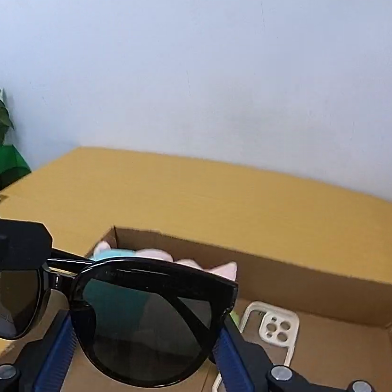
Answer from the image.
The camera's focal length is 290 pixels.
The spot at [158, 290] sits 10.2 cm from the camera.
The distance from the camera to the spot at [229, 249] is 35.7 cm.
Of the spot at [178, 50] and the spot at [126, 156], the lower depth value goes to the spot at [178, 50].
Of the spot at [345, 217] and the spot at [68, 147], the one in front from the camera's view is the spot at [345, 217].
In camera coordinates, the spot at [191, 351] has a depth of 10.2 cm.
